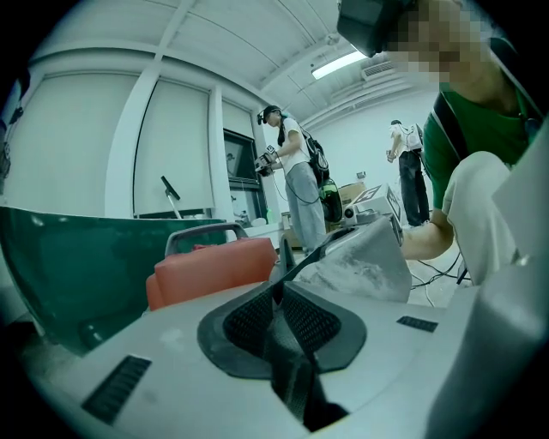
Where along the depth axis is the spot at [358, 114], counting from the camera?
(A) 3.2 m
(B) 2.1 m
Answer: (B) 2.1 m
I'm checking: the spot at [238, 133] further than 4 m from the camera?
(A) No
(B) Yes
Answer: (A) No
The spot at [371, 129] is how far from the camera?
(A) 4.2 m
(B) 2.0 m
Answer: (B) 2.0 m
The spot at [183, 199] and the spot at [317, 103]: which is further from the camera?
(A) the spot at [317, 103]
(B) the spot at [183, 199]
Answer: (A) the spot at [317, 103]
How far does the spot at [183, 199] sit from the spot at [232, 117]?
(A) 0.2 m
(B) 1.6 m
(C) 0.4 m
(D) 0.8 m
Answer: (B) 1.6 m
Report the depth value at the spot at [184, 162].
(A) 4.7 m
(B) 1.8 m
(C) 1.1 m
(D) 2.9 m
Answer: (C) 1.1 m
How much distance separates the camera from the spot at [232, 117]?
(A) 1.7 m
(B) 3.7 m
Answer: (A) 1.7 m
